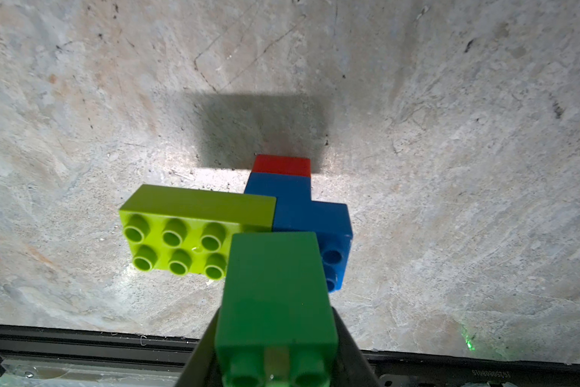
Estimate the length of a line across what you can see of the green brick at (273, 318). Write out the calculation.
Physical span ≈ 3.1 cm
Opposite edges: (218, 318), (334, 318)
Apparent span = 334 − 218 = 116 px
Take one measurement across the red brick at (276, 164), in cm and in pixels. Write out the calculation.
Physical span ≈ 3.1 cm
Opposite edges: (254, 162), (310, 168)
Apparent span = √((310 − 254)² + (168 − 162)²) = 56 px
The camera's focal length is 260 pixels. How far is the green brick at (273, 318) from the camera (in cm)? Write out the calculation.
Distance = focal length × physical span / apparent span = 260 × 3.1 / 116 = 6.9 cm
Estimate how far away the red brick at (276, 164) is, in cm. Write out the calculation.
Distance = focal length × physical span / apparent span = 260 × 3.1 / 56 = 14.4 cm
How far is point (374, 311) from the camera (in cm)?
21.5
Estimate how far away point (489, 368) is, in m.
0.24
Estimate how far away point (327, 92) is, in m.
0.13
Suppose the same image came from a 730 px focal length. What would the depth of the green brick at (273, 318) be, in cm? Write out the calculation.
Distance = focal length × physical span / apparent span = 730 × 3.1 / 116 = 19.5 cm
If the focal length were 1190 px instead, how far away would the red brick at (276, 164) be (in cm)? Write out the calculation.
Distance = focal length × physical span / apparent span = 1190 × 3.1 / 56 = 65.9 cm
